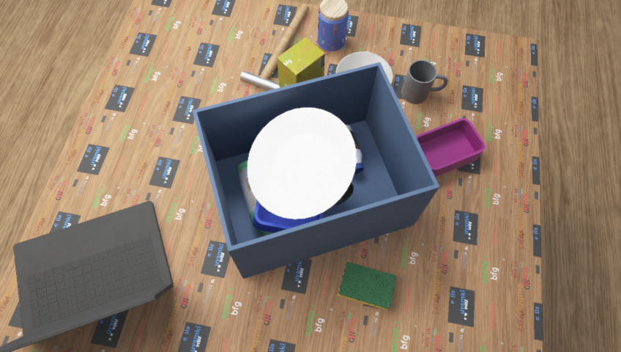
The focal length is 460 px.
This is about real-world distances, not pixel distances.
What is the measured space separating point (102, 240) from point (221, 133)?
0.352 metres

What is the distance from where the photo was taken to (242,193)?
42.38 inches

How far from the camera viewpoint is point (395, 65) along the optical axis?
1.241m

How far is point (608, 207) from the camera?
209.8 centimetres

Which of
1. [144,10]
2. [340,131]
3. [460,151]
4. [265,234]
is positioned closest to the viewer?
[340,131]

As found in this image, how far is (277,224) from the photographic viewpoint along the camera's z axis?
3.218ft

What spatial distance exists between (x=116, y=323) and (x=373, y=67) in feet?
2.473

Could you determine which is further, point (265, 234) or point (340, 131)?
point (265, 234)

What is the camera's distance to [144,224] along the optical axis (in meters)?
1.032

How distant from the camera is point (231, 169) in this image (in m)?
1.103

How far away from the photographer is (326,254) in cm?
102.3

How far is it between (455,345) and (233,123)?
65.2 centimetres

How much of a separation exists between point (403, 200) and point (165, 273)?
52.5 centimetres

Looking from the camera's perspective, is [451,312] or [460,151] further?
[460,151]

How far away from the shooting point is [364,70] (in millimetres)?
969

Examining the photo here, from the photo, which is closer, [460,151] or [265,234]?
[265,234]

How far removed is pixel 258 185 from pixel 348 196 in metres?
0.191

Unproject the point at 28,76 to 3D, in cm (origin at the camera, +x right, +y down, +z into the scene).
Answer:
(-143.4, -50.4, 234.9)

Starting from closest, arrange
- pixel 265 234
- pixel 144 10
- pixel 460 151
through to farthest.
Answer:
pixel 265 234, pixel 460 151, pixel 144 10

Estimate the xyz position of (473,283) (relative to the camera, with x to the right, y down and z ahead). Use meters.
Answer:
(0.353, 0.232, 1.001)

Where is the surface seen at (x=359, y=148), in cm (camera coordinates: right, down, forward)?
(12.1, -6.7, 113.1)

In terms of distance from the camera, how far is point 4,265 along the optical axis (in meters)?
1.948

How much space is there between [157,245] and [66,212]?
235 millimetres
